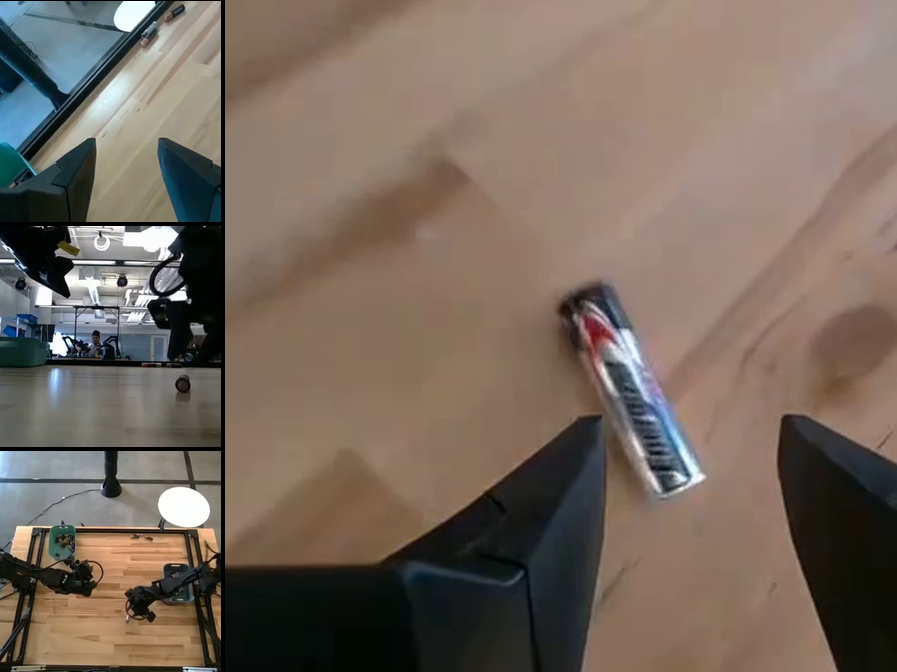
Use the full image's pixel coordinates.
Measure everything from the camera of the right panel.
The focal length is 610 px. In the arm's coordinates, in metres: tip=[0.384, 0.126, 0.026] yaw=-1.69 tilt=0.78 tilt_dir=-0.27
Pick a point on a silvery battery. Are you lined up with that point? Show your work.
Silvery battery: at (633, 390)
Going straight down, the gripper lands at: (676, 464)
Gap right in the picture ~ -0.010 m
Gap up in the picture ~ 0.015 m
Picture right, in the arm's axes = (cos(yaw), sin(yaw)) = (cos(-1.69), sin(-1.69)) = (-0.119, -0.993)
Picture up, in the arm's axes = (-sin(yaw), cos(yaw)) = (0.993, -0.119)
Move = gap right * picture right + gap up * picture up = -0.010 * (-0.119, -0.993) + 0.015 * (0.993, -0.119) = (0.016, 0.008) m
Goal = tip + move = (0.384, 0.126) + (0.016, 0.008) = (0.400, 0.134) m
Distance to move = sqrt(0.016**2 + 0.008**2) = 0.018 m
Lined up (within 0.02 m)? 0.018 < 0.02, so yes
